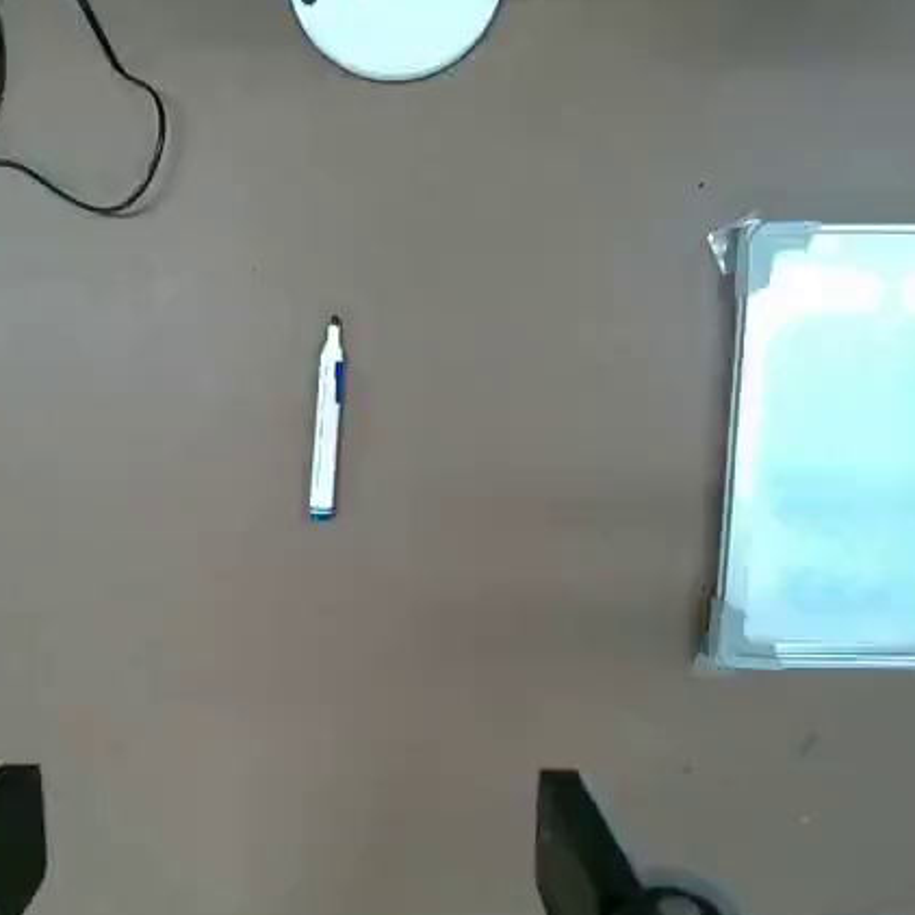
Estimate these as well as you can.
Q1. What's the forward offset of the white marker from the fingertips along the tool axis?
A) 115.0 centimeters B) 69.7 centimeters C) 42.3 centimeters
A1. C

